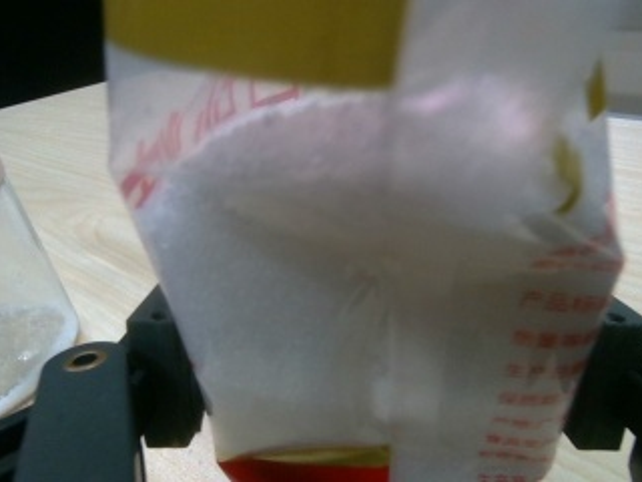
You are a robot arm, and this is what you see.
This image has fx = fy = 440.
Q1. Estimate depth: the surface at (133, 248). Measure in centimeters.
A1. 25.2 centimeters

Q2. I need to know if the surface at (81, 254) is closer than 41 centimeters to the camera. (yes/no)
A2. yes

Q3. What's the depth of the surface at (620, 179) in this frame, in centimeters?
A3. 29.3 centimeters

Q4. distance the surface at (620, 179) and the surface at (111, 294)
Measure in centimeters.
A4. 32.5 centimeters

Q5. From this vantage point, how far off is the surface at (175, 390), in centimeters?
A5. 7.3 centimeters

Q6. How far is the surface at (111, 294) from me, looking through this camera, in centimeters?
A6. 21.6 centimeters

